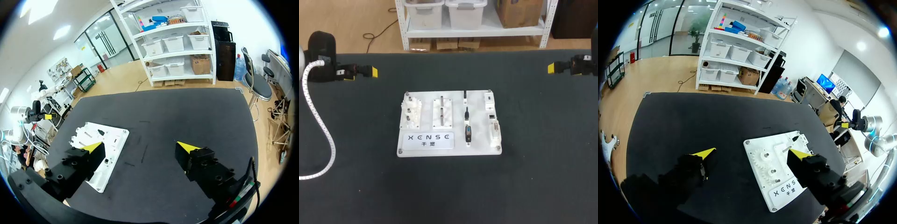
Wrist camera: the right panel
Operator: Distance from camera to the white board @ (780, 147) minus distance to the black table @ (678, 117): what is it?
Robot: 3.4 inches
Operator: Need depth of the spot at pixel (776, 132) from the camera.
Robot: 15.4 inches
Operator: How far off is the white board @ (780, 147) from the black table @ (678, 117)?
Robot: 14.3 inches
Operator: the depth at the spot at pixel (797, 143)?
Robot: 15.5 inches
